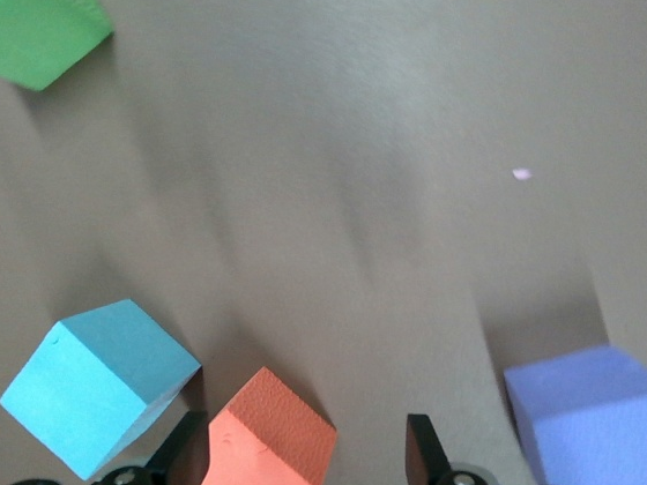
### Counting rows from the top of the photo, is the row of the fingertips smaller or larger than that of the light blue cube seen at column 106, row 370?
The row number is larger for the fingertips.

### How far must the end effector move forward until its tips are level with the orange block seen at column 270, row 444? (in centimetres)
Estimated 4.8 cm.

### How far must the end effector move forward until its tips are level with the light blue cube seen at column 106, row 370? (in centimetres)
Estimated 5.5 cm.

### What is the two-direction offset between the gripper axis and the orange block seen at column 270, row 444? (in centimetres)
Move 2.1 cm to the left and 2.3 cm down.

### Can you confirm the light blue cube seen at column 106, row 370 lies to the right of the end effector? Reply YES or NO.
NO

